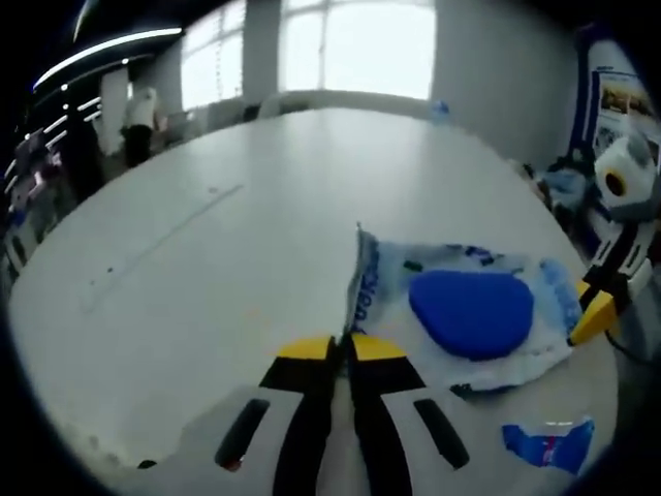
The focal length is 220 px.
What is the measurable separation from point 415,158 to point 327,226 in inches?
13.39

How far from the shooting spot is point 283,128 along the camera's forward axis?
2.318 ft

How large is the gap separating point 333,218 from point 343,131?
53.9 centimetres

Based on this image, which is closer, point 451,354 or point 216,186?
point 451,354

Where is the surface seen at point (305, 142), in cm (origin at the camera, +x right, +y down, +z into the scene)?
(-8.6, -25.5, 51.3)

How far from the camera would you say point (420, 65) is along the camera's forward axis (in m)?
1.451

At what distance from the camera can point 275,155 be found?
16.47 inches

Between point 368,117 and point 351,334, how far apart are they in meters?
1.227

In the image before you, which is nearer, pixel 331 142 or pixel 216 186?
pixel 216 186

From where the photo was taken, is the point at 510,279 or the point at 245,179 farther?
the point at 245,179

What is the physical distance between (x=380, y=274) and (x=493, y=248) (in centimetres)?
15.3

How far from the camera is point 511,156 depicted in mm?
1502

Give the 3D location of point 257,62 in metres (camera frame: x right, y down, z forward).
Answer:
(-1.035, -2.290, 1.942)

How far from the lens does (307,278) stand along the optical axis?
167 mm

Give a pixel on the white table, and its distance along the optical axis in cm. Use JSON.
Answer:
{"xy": [228, 238], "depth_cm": 20.1}

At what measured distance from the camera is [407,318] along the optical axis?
13.8cm

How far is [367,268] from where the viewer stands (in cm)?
15.2

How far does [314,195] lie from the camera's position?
0.896 feet
